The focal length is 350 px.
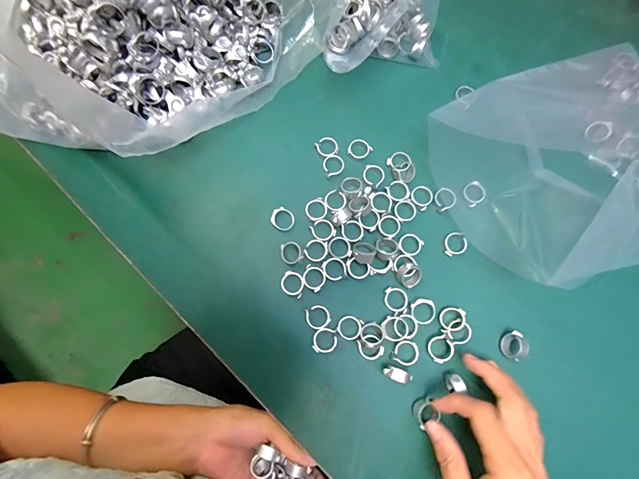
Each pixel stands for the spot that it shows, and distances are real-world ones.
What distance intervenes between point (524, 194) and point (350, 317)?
0.659 ft

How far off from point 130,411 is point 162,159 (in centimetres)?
24.3

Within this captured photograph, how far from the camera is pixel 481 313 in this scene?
331 mm

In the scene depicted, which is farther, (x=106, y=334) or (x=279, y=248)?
(x=106, y=334)

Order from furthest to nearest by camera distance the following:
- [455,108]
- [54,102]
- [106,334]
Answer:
[106,334], [54,102], [455,108]

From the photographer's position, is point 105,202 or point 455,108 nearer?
point 455,108

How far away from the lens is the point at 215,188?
0.341 metres

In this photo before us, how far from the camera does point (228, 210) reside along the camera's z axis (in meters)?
0.339

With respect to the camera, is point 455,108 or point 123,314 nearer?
point 455,108

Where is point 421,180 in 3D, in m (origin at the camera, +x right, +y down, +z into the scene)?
(0.099, -0.058, 0.345)

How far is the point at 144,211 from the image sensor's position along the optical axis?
0.335 metres

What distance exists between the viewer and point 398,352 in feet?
1.023

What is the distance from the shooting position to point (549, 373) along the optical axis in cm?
33.0

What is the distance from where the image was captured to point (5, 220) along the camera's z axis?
1.103m

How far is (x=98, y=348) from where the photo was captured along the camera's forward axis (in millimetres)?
1032

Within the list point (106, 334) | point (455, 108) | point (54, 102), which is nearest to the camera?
point (455, 108)

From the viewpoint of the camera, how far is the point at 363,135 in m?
0.361

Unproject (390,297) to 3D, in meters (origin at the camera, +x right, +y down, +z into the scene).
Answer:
(0.064, 0.052, 0.321)

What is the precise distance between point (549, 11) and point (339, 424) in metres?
0.496

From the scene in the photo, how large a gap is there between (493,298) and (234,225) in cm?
25.5

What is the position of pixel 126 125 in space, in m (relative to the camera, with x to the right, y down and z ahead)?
(-0.183, -0.108, 0.316)

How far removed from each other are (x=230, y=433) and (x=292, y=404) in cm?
6.6

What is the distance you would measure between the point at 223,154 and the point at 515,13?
370 millimetres
